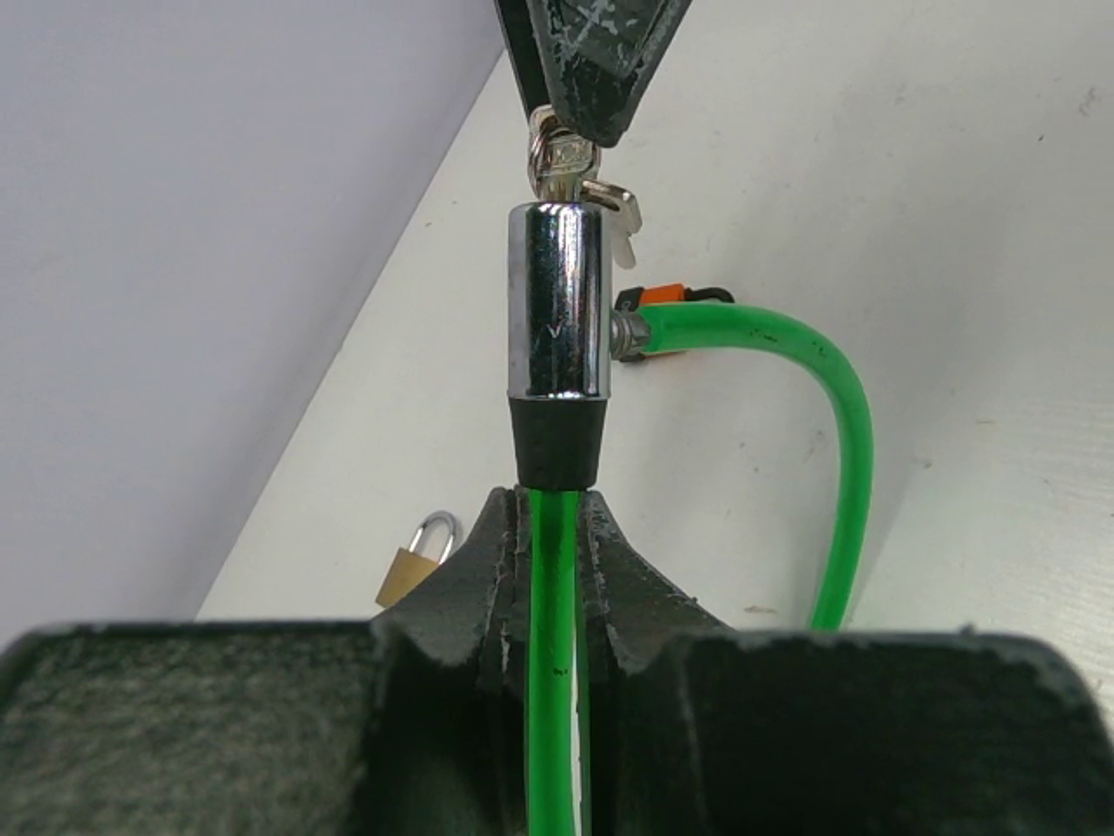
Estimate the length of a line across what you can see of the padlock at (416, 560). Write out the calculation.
Physical span ≈ 7.3 cm
Edges: (380, 605), (453, 516)
Span in pixels = √((453 − 380)² + (605 − 516)²) = 115 px
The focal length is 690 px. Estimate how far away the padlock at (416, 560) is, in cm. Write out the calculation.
Depth = focal length × physical span ÷ span in pixels = 690 × 7.3 ÷ 115 = 43.8 cm
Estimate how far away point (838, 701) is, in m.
0.03
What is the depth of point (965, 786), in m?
0.03
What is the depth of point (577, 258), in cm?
13.3
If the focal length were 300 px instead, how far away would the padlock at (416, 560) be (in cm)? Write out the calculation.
Depth = focal length × physical span ÷ span in pixels = 300 × 7.3 ÷ 115 = 19.0 cm
